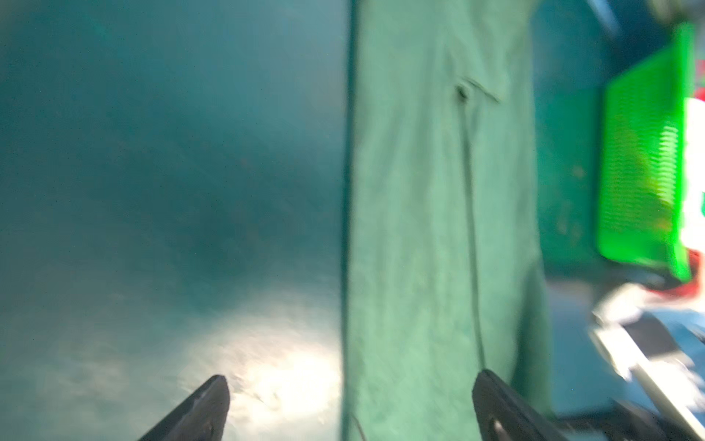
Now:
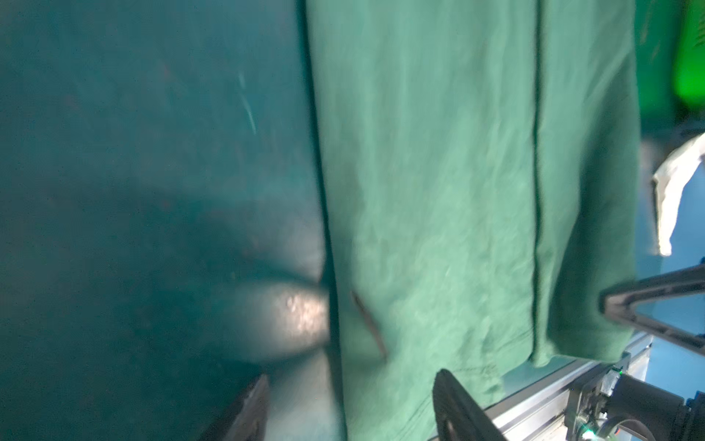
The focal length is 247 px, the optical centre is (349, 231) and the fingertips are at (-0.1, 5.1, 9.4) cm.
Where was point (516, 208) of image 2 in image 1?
[464, 356]
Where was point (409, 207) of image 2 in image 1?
[391, 365]
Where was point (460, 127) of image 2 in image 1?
[421, 314]
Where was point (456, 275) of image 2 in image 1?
[419, 404]
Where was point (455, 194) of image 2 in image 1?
[418, 354]
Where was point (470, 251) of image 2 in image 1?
[429, 388]
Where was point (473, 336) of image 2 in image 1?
out of view
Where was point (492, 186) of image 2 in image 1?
[445, 346]
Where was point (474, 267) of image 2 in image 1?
[432, 397]
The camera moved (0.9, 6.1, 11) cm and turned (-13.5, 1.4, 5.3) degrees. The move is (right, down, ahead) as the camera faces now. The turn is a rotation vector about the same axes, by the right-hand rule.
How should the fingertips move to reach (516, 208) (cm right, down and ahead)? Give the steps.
Same point in image 1: (464, 356)
Lens distortion: small, but non-square pixels can throw off triangulation
Estimated depth ≈ 15.8 cm
Right of the camera = (x − centre x) × depth / focal length = (516 − 349) × 15.8 / 247 = 10.7 cm
Down from the camera = (y − centre y) × depth / focal length = (208 − 231) × 15.8 / 247 = -1.5 cm
From the fingertips = (right, down, depth) − fingertips = (10.7, -1.5, 15.8) − (-0.1, 5.1, 9.4) = (10.8, -6.6, 6.4) cm
If I closed now, would that point be between the fingertips? no
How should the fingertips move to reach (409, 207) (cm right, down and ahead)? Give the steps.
Same point in image 1: (391, 365)
Lens distortion: small, but non-square pixels can throw off triangulation
Estimated depth ≈ 11.5 cm
Right of the camera = (x − centre x) × depth / focal length = (409 − 349) × 11.5 / 247 = 2.8 cm
Down from the camera = (y − centre y) × depth / focal length = (207 − 231) × 11.5 / 247 = -1.1 cm
From the fingertips = (right, down, depth) − fingertips = (2.8, -1.1, 11.5) − (-0.1, 5.1, 9.4) = (2.9, -6.2, 2.1) cm
If I closed now, would that point be between the fingertips? no
